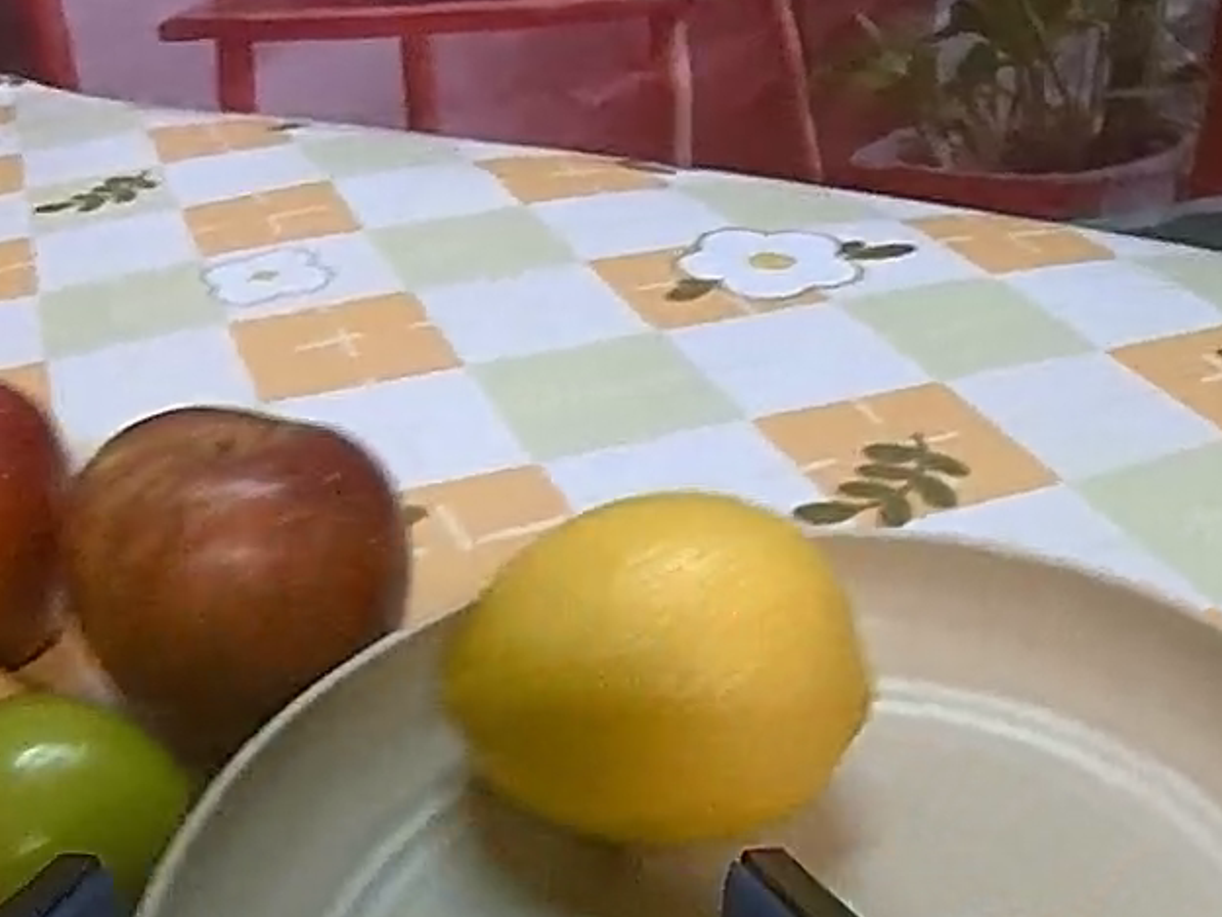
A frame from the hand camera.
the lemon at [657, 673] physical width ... 6.2 cm
